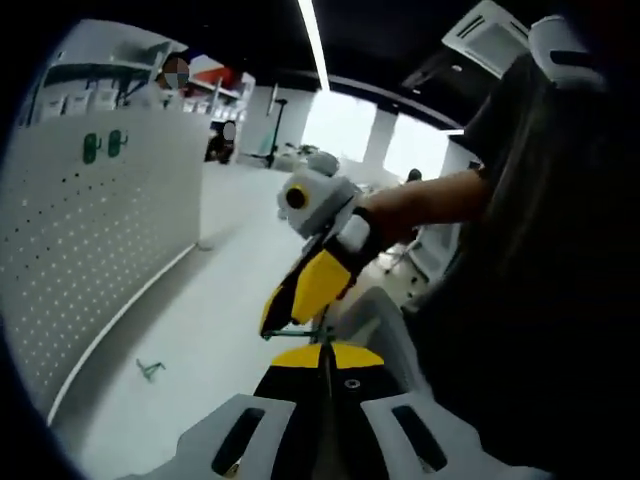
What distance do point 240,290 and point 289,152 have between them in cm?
353.0

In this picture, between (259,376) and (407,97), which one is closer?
(259,376)

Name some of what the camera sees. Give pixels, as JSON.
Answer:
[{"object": "green hook", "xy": [300, 333]}]

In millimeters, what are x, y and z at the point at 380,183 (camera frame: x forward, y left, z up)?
(5405, -1540, 1642)

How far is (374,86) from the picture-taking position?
368.9 cm

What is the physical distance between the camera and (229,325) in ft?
1.193

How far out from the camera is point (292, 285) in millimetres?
180

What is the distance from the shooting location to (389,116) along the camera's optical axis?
4727 millimetres

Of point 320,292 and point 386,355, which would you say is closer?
point 320,292

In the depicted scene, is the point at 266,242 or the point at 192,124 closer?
the point at 192,124

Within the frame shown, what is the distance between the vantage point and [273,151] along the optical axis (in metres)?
2.143

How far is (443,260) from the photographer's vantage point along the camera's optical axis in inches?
48.35

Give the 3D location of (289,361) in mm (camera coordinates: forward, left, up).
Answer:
(86, 15, -53)

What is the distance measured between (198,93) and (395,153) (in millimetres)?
4813

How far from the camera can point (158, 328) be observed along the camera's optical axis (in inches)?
11.36

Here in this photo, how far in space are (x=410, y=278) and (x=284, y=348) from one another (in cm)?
221.4

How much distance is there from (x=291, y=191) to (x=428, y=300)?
22.3 cm

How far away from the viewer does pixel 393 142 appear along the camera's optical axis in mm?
4976
